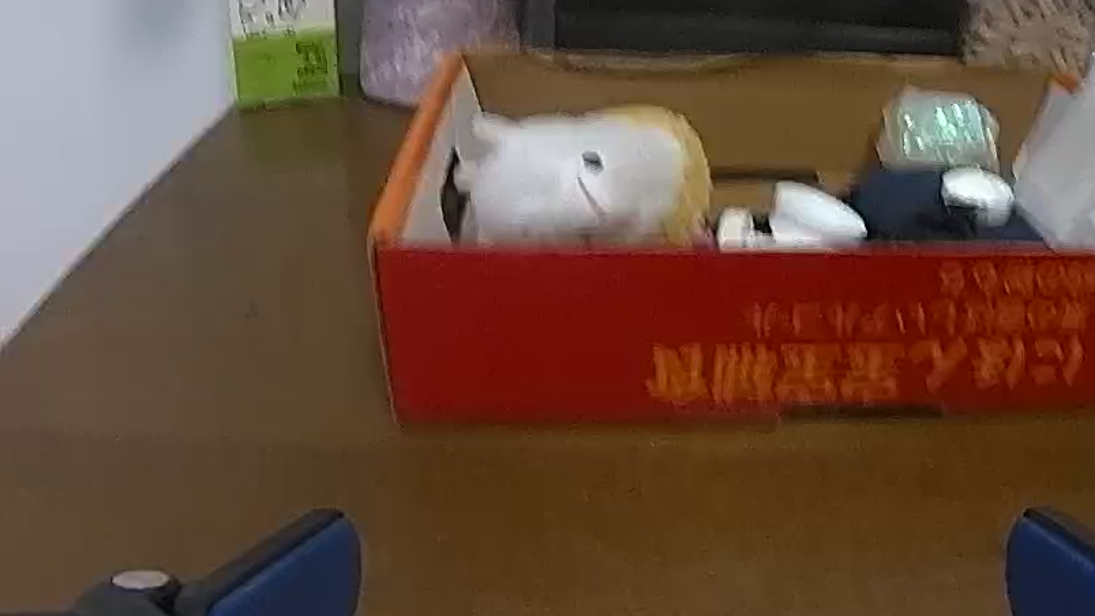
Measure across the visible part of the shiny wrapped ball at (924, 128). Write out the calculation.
Real span ≈ 6.1 cm
Edges: (880, 127), (999, 132)
Span in the image = sqrt((999 - 880)^2 + (132 - 127)^2) = 119 px
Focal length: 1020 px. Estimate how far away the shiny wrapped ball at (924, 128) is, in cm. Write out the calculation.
Distance = focal length * real span / span in the image = 1020 * 6.1 / 119 = 52.3 cm
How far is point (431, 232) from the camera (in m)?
0.366
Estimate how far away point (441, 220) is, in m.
0.384
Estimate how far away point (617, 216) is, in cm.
33.9
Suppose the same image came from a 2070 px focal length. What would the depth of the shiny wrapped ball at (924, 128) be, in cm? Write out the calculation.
Distance = focal length * real span / span in the image = 2070 * 6.1 / 119 = 106.1 cm
